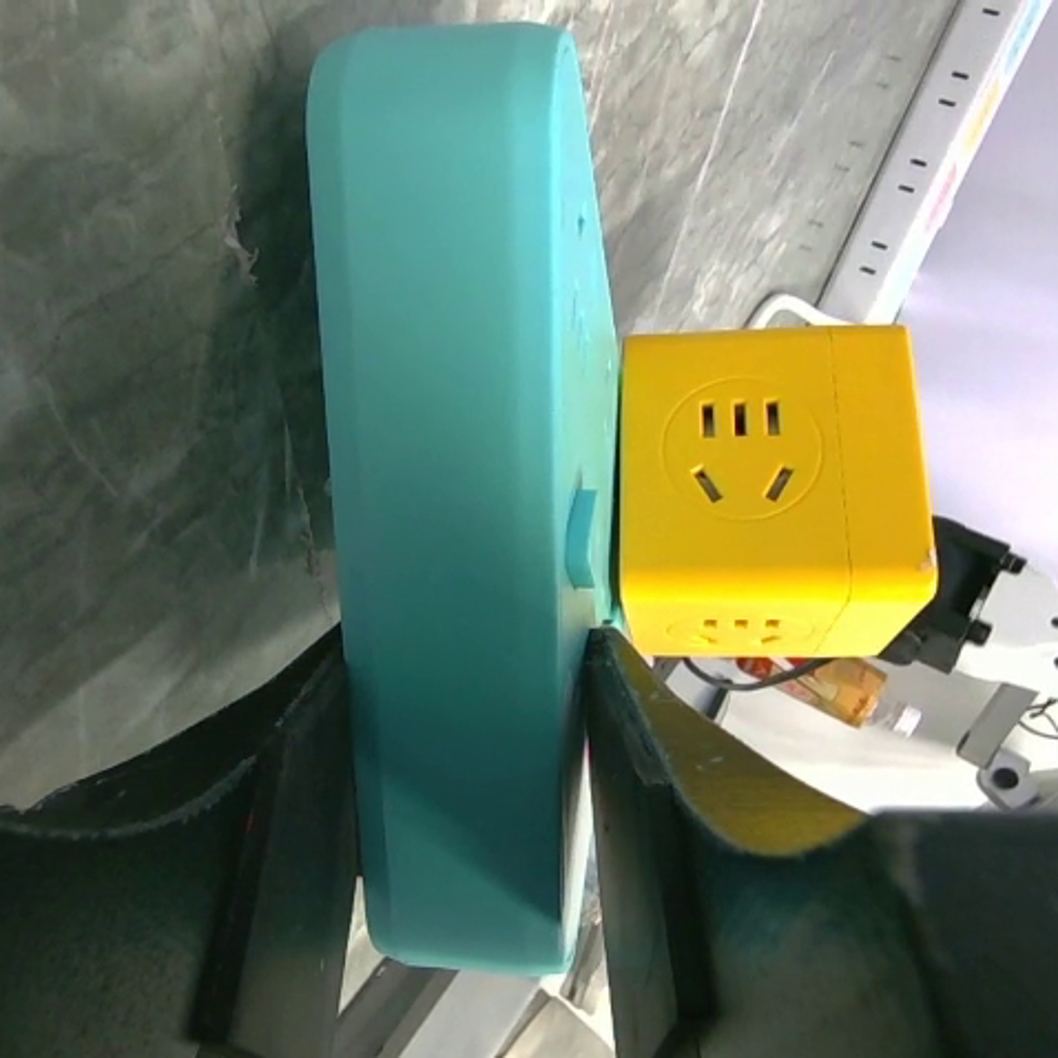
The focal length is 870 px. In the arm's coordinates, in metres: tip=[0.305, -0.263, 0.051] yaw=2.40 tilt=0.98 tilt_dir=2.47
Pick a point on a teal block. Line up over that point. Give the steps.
Teal block: pixel (470, 355)
Where the gripper would land: (304, 535)
Offset right in the picture ≈ -0.003 m
Offset up in the picture ≈ 0.061 m
Picture right, in the arm's axes = (cos(yaw), sin(yaw)) = (cos(2.40), sin(2.40)) = (-0.737, 0.675)
Picture up, in the arm's axes = (-sin(yaw), cos(yaw)) = (-0.675, -0.737)
Move = offset right × picture right + offset up × picture up = -0.003 × (-0.737, 0.675) + 0.061 × (-0.675, -0.737) = (-0.039, -0.047) m
Target = tip + move = (0.305, -0.263) + (-0.039, -0.047) = (0.266, -0.310) m
Length of the move = √((-0.039)² + (-0.047)²) = 0.061 m
Lined up to begin with (within 0.02 m)? 0.061 ≥ 0.02, so no
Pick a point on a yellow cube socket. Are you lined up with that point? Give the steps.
Yellow cube socket: pixel (775, 496)
Where the gripper would land: (304, 535)
Offset right in the picture ≈ 0.055 m
Offset up in the picture ≈ 0.006 m
Picture right, in the arm's axes = (cos(yaw), sin(yaw)) = (cos(2.40), sin(2.40)) = (-0.737, 0.675)
Picture up, in the arm's axes = (-sin(yaw), cos(yaw)) = (-0.675, -0.737)
Move = offset right × picture right + offset up × picture up = 0.055 × (-0.737, 0.675) + 0.006 × (-0.675, -0.737) = (-0.045, 0.033) m
Target = tip + move = (0.305, -0.263) + (-0.045, 0.033) = (0.260, -0.230) m
Length of the move = √((-0.045)² + 0.033²) = 0.056 m
Lined up (within 0.02 m)? 0.056 ≥ 0.02, so no
